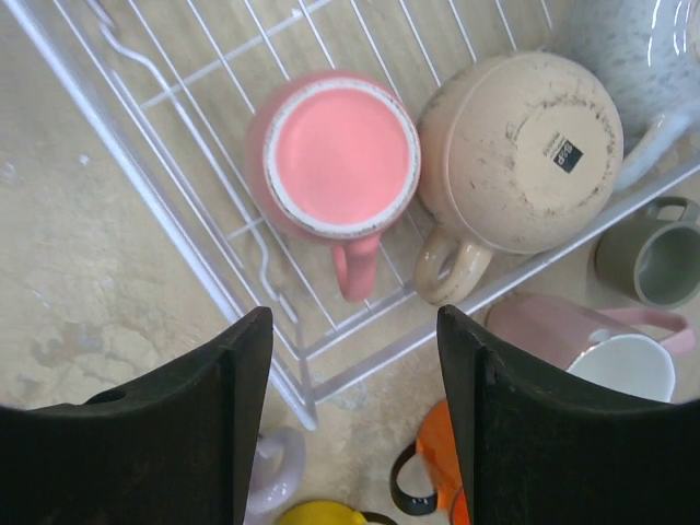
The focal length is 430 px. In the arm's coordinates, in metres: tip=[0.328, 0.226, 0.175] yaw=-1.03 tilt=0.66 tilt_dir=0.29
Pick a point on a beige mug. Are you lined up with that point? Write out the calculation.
Beige mug: at (521, 133)
Going straight down, the gripper lands at: (312, 231)
Error right in the image ≈ 0.077 m
Error up in the image ≈ 0.061 m
Image right, in the arm's axes = (cos(yaw), sin(yaw)) = (cos(-1.03), sin(-1.03)) = (0.515, -0.857)
Image up, in the arm's axes = (-sin(yaw), cos(yaw)) = (0.857, 0.515)
Move = error right * image right + error up * image up = 0.077 * (0.515, -0.857) + 0.061 * (0.857, 0.515) = (0.092, -0.035) m
Goal = tip + move = (0.328, 0.226) + (0.092, -0.035) = (0.420, 0.191) m
Distance to move = sqrt(0.092^2 + (-0.035)^2) = 0.098 m
Lined up (within 0.02 m)? 0.098 >= 0.02, so no
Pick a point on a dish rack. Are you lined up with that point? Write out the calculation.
Dish rack: at (168, 82)
Going straight down, the gripper lands at: (312, 231)
Error right in the image ≈ -0.088 m
Error up in the image ≈ 0.098 m
Image right, in the arm's axes = (cos(yaw), sin(yaw)) = (cos(-1.03), sin(-1.03)) = (0.515, -0.857)
Image up, in the arm's axes = (-sin(yaw), cos(yaw)) = (0.857, 0.515)
Move = error right * image right + error up * image up = -0.088 * (0.515, -0.857) + 0.098 * (0.857, 0.515) = (0.039, 0.126) m
Goal = tip + move = (0.328, 0.226) + (0.039, 0.126) = (0.367, 0.352) m
Distance to move = sqrt(0.039^2 + 0.126^2) = 0.132 m
Lined up (within 0.02 m)? 0.132 >= 0.02, so no
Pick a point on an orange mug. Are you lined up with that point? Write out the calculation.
Orange mug: at (433, 443)
Going straight down, the gripper lands at: (312, 231)
Error right in the image ≈ 0.086 m
Error up in the image ≈ -0.165 m
Image right, in the arm's axes = (cos(yaw), sin(yaw)) = (cos(-1.03), sin(-1.03)) = (0.515, -0.857)
Image up, in the arm's axes = (-sin(yaw), cos(yaw)) = (0.857, 0.515)
Move = error right * image right + error up * image up = 0.086 * (0.515, -0.857) + (-0.165) * (0.857, 0.515) = (-0.097, -0.159) m
Goal = tip + move = (0.328, 0.226) + (-0.097, -0.159) = (0.231, 0.067) m
Distance to move = sqrt((-0.097)^2 + (-0.159)^2) = 0.186 m
Lined up (within 0.02 m)? 0.186 >= 0.02, so no
